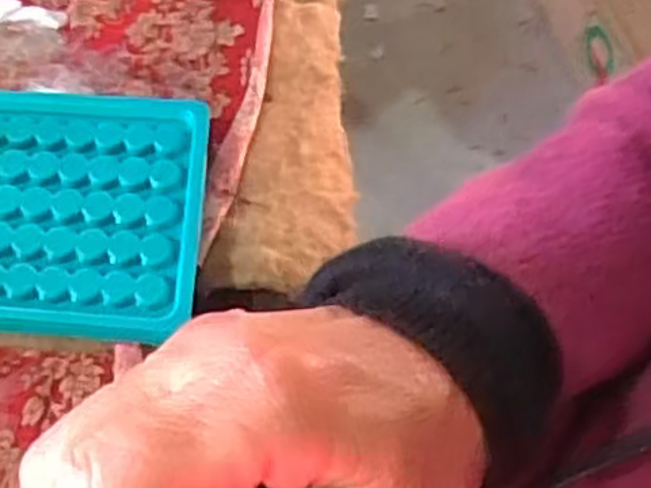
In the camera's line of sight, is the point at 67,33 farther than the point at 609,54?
No

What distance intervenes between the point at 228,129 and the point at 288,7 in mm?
73

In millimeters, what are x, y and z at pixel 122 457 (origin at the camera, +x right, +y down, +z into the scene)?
(-44, 47, 198)

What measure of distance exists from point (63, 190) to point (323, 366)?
0.16 meters

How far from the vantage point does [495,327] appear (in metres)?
0.24

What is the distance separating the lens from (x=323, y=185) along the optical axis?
1.200ft

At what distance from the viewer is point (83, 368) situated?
0.32m

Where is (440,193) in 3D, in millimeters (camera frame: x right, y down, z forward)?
(146, -66, 1185)

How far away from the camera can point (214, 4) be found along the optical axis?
40.0 centimetres

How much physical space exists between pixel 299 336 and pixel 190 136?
147 millimetres

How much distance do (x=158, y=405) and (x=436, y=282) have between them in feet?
0.28

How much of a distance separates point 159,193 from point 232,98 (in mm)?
66

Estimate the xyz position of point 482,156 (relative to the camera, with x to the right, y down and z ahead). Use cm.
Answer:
(21.0, -11.9, 124.6)

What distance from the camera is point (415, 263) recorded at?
254 mm

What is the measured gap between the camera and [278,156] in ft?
1.20

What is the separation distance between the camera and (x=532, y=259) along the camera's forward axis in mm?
267

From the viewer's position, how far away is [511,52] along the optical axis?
4.348 ft

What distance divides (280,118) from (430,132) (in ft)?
2.94

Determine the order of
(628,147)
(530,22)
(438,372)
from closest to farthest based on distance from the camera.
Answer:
(438,372), (628,147), (530,22)

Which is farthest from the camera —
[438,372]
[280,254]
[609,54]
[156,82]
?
[609,54]

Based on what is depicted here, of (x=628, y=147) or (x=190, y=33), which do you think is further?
(x=190, y=33)

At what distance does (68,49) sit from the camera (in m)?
0.38

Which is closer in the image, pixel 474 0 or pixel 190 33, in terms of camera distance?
pixel 190 33
